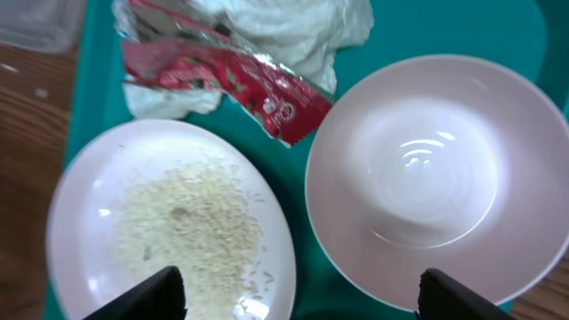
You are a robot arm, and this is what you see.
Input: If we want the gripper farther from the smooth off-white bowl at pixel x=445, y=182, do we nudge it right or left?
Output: left
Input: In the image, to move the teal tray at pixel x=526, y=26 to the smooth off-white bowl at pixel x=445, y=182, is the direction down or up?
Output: down
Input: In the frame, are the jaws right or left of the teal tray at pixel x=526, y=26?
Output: left
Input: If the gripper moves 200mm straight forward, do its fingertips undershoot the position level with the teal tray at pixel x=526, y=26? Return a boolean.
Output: false
